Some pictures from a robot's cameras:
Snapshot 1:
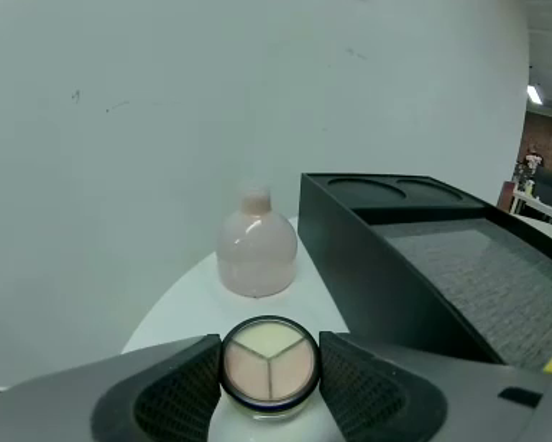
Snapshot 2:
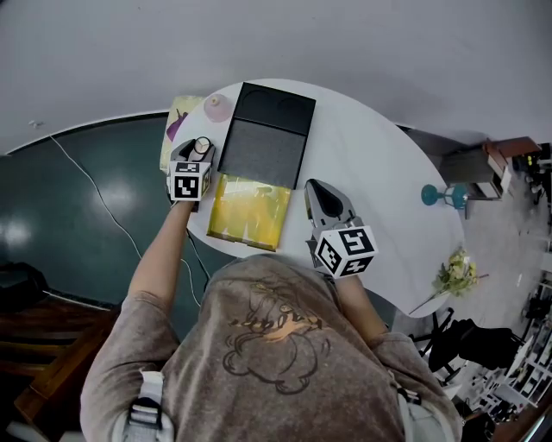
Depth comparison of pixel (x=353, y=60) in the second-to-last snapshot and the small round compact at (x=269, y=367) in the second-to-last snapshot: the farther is pixel (x=353, y=60) in the second-to-last snapshot.
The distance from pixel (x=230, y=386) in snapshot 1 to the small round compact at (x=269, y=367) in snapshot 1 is 1.9 centimeters.
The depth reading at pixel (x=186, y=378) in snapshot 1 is 6.0 centimeters.
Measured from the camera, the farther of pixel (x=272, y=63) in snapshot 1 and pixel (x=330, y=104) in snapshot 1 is pixel (x=330, y=104) in snapshot 1.
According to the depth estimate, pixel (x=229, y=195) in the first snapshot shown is 46.4 centimeters from the camera.
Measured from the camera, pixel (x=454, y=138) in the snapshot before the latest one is 70.9 centimeters away.
